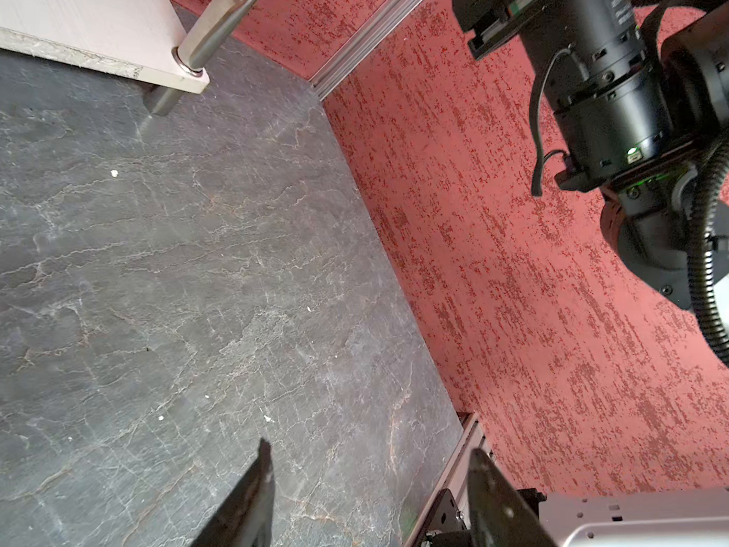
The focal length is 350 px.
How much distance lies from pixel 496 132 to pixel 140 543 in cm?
67.8

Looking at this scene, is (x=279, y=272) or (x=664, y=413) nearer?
(x=279, y=272)

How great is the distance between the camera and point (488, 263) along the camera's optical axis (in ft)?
2.144

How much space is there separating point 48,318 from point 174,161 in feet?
0.635

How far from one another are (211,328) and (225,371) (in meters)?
0.039

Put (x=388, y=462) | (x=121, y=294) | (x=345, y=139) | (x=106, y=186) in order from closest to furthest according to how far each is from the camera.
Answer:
(x=121, y=294) → (x=106, y=186) → (x=388, y=462) → (x=345, y=139)

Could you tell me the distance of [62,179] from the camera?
0.279 meters

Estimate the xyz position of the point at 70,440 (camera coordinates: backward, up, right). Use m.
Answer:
(-0.221, -0.096, -0.180)

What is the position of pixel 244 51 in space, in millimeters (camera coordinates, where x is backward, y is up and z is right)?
(-582, 342, -196)

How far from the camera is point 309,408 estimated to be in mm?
379

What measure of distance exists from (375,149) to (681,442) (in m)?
0.709

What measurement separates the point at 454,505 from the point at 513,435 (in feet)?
0.758

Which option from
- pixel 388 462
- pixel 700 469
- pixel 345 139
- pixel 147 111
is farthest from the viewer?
pixel 345 139

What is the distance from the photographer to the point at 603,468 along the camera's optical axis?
0.590 meters

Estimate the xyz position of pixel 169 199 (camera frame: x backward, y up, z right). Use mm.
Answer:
(-350, 68, -190)

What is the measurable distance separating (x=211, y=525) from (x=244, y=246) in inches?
13.97

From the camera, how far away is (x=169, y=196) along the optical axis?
1.149ft

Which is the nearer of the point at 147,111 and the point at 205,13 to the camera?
the point at 205,13

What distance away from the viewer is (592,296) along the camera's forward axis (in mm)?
576

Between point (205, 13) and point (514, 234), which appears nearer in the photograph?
point (205, 13)

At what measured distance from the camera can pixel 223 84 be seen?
49.7cm

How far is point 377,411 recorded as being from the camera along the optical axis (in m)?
0.465

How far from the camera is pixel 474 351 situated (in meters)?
0.680
